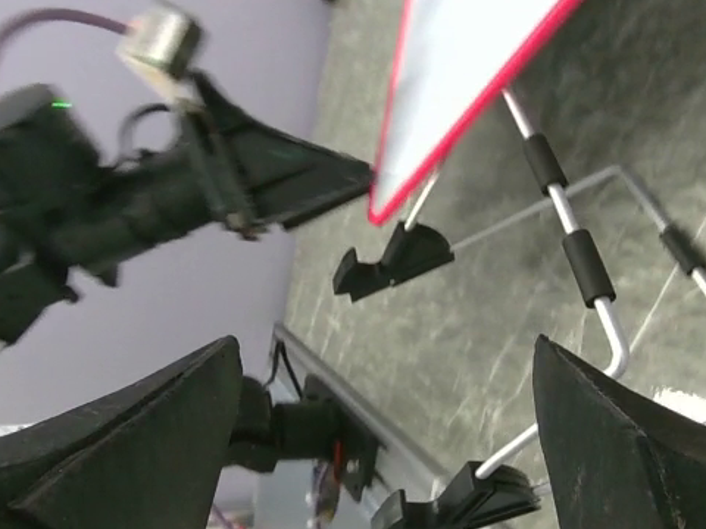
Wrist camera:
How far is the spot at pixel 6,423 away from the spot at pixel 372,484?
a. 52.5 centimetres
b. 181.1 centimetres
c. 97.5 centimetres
a. 52.5 centimetres
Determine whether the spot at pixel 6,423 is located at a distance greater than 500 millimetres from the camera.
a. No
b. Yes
b. Yes
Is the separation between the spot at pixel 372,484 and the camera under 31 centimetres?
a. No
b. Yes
a. No
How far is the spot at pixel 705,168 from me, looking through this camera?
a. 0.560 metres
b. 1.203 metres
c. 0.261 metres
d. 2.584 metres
c. 0.261 metres
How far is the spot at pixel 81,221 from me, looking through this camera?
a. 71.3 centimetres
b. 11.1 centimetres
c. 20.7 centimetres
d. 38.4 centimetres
d. 38.4 centimetres
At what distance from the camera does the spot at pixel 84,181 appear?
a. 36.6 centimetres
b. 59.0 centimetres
a. 36.6 centimetres
